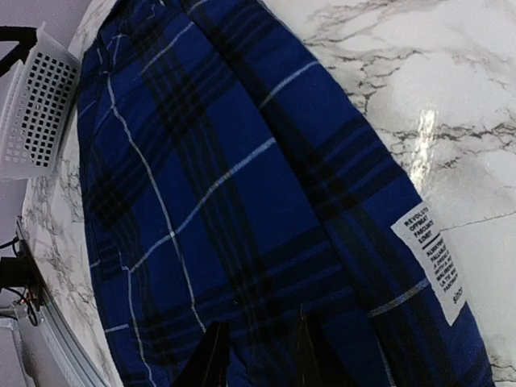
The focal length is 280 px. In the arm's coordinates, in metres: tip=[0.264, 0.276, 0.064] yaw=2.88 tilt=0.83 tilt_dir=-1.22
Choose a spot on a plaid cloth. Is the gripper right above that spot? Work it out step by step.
Plaid cloth: pixel (244, 197)
Where the gripper would land: (282, 317)
Gap right in the image ≈ -0.018 m
Gap up in the image ≈ 0.055 m
Image right, in the arm's axes = (cos(yaw), sin(yaw)) = (cos(2.88), sin(2.88)) = (-0.966, 0.259)
Image up, in the arm's axes = (-sin(yaw), cos(yaw)) = (-0.259, -0.966)
Move = gap right · image right + gap up · image up = -0.018 · (-0.966, 0.259) + 0.055 · (-0.259, -0.966) = (0.003, -0.058) m
New position = tip + move = (0.264, 0.276) + (0.003, -0.058) = (0.267, 0.218) m
Distance to move = √(0.003² + (-0.058)²) = 0.058 m
Lined up (within 0.02 m)? 0.058 ≥ 0.02, so no
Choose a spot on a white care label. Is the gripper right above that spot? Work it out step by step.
White care label: pixel (416, 229)
Where the gripper would land: (282, 317)
Gap right in the image ≈ 0.057 m
Gap up in the image ≈ 0.036 m
Image right, in the arm's axes = (cos(yaw), sin(yaw)) = (cos(2.88), sin(2.88)) = (-0.966, 0.259)
Image up, in the arm's axes = (-sin(yaw), cos(yaw)) = (-0.259, -0.966)
Move = gap right · image right + gap up · image up = 0.057 · (-0.966, 0.259) + 0.036 · (-0.259, -0.966) = (-0.064, -0.020) m
New position = tip + move = (0.264, 0.276) + (-0.064, -0.020) = (0.200, 0.256) m
Distance to move = √((-0.064)² + (-0.020)²) = 0.067 m
Lined up (within 0.02 m)? 0.067 ≥ 0.02, so no
